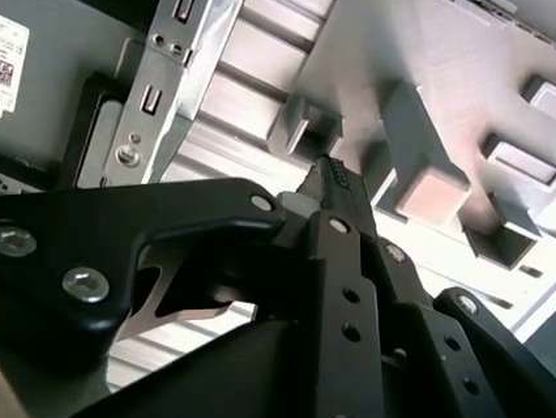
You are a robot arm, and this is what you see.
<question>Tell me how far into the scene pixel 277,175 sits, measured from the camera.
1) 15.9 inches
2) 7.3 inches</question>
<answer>1</answer>
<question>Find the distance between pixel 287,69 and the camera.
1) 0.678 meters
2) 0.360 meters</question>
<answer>2</answer>
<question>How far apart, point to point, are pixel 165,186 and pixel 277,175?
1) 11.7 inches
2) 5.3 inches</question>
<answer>1</answer>
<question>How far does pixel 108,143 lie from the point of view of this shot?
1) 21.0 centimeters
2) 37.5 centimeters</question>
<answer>1</answer>
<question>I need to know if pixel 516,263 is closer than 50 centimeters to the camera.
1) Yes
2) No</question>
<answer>1</answer>
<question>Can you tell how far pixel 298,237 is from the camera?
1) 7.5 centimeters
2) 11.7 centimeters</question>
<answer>2</answer>
